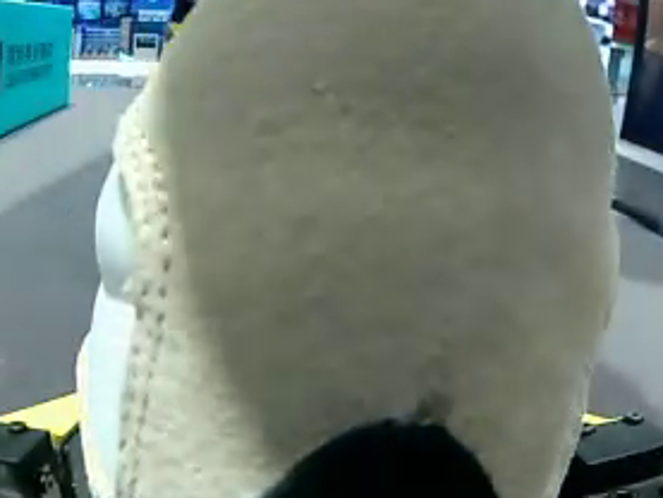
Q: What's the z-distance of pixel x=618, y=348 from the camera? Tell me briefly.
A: Depth: 8.1 inches.
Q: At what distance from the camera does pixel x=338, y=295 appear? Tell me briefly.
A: Roughly 1.9 inches.
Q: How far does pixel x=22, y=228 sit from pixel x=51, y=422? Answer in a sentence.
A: I'd say 8.4 inches.
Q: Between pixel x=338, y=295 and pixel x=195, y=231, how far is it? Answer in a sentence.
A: I'd say 0.6 inches.
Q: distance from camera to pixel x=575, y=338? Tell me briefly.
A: Close to 2.2 inches.
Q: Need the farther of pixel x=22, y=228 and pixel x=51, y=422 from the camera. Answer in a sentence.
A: That's pixel x=22, y=228.
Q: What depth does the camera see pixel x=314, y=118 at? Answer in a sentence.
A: Pixel x=314, y=118 sits about 1.9 inches away.
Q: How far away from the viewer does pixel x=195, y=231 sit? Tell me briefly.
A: 2.0 inches.
